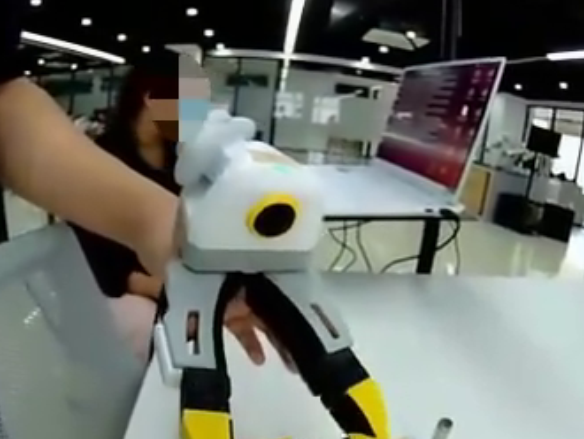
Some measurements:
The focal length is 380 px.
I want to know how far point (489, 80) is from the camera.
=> 479 mm.
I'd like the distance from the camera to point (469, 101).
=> 519 mm.
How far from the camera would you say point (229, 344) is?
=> 410 mm.
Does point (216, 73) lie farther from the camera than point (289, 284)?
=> Yes.
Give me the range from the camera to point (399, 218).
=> 516 mm.
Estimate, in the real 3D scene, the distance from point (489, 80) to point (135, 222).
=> 507 mm.
